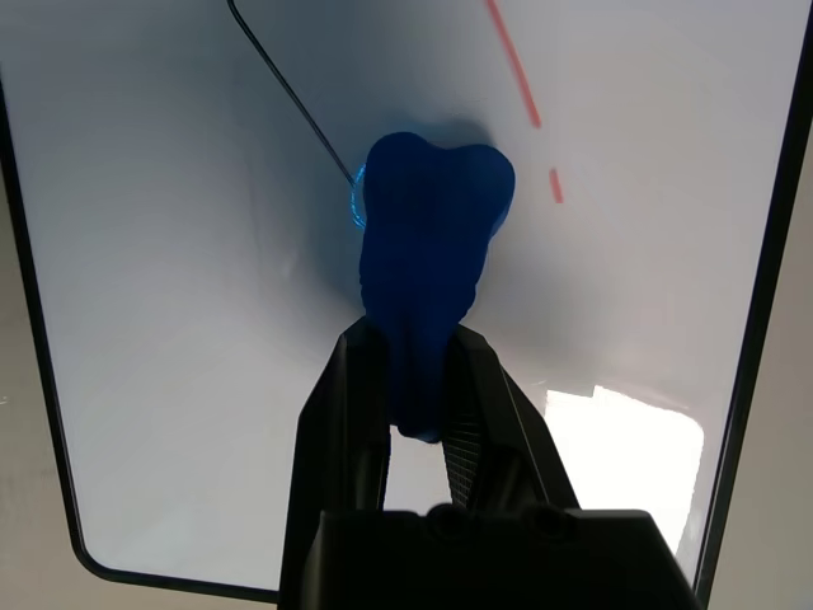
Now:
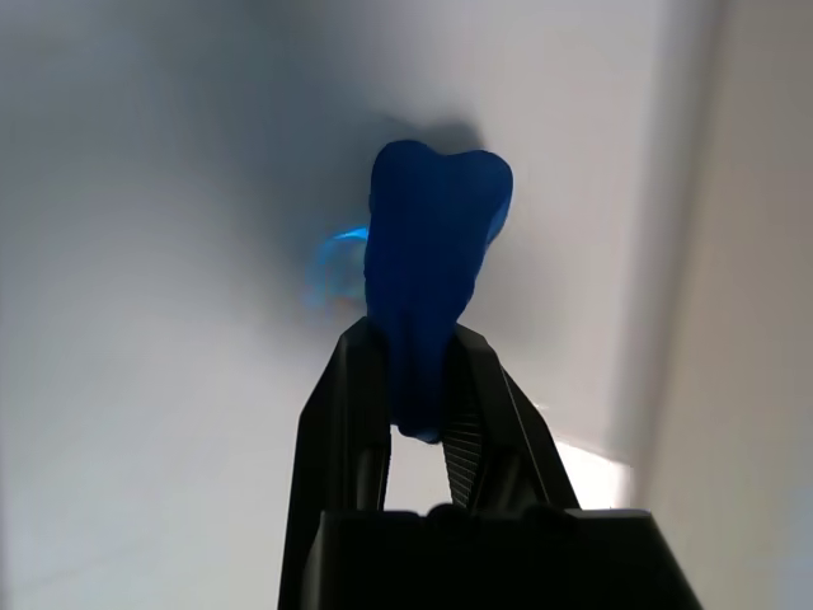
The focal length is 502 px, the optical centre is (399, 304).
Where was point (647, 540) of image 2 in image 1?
on the gripper
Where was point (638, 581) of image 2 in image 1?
on the gripper
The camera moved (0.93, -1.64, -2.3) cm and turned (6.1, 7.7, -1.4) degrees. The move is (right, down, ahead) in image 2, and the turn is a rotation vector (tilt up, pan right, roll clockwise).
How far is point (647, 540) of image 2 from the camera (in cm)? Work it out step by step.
Same point in image 1: it moves with the camera, so can't triangulate
Depth by eye ≈ 6.5 cm
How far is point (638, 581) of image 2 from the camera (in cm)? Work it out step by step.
Same point in image 1: it moves with the camera, so can't triangulate
Depth by eye ≈ 6.0 cm
